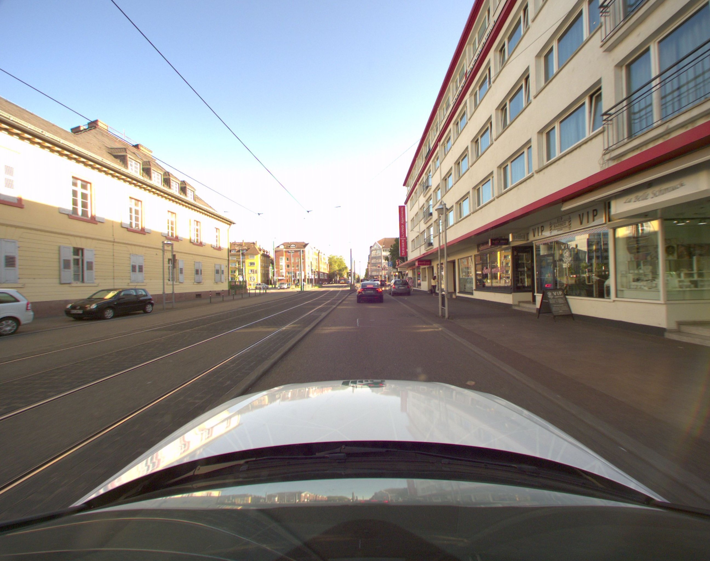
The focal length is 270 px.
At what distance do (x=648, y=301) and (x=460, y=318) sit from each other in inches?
192

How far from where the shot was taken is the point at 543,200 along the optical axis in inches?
287

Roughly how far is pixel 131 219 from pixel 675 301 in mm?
30267

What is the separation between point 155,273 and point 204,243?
7.15m

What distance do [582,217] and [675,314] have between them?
3261mm

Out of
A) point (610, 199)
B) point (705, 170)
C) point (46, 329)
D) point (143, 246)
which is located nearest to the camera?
point (705, 170)

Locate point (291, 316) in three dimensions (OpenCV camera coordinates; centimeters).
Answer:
(-286, 156, 1108)

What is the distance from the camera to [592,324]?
25.0ft

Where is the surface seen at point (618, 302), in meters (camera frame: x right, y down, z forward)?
(6.77, 0.62, 6.95)

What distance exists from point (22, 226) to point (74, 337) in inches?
365

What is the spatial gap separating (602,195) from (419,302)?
40.3 feet

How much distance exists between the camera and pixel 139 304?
1451 cm

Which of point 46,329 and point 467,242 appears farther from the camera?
point 467,242

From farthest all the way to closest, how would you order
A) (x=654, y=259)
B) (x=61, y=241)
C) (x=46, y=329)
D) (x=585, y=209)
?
(x=61, y=241), (x=46, y=329), (x=585, y=209), (x=654, y=259)

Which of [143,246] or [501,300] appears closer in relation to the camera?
[501,300]

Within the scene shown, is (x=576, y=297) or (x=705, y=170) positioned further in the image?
(x=576, y=297)

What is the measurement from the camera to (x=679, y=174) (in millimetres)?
4644

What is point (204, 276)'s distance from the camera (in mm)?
27320

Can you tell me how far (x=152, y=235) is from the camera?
2068 cm

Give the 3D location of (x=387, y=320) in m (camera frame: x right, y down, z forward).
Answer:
(1.03, 1.54, 9.91)

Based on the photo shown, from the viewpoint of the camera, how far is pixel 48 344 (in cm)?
746

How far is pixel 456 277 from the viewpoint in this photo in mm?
19124

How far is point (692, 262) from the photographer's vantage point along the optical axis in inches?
247
